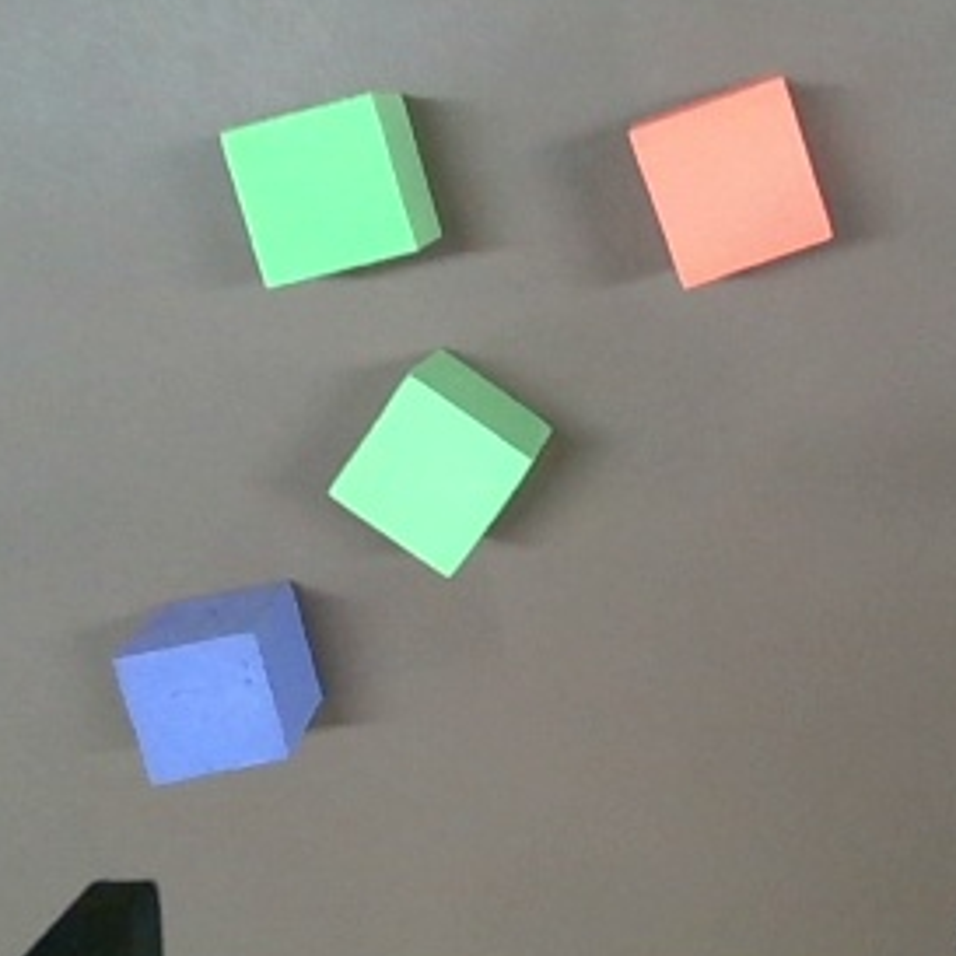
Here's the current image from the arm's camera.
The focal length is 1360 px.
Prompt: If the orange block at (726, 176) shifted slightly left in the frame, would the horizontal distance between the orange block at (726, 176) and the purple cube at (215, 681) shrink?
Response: yes

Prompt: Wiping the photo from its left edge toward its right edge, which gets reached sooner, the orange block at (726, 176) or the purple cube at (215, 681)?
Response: the purple cube

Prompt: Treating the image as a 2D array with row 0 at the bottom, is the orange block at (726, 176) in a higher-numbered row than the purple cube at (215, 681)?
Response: yes

